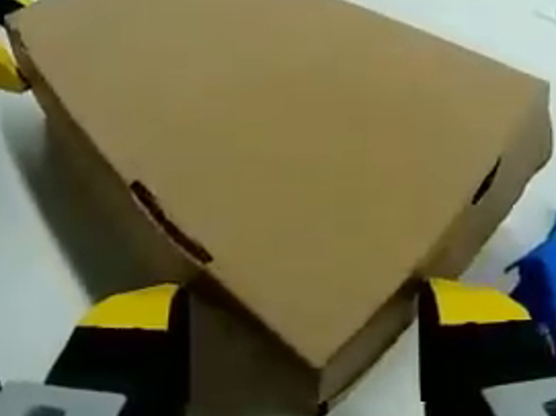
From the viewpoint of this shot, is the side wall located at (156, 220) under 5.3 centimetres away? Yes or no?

no

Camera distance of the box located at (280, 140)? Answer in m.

about 0.141 metres

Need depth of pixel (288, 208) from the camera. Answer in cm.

about 12.2 centimetres

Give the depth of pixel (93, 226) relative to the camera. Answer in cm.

about 23.6 centimetres

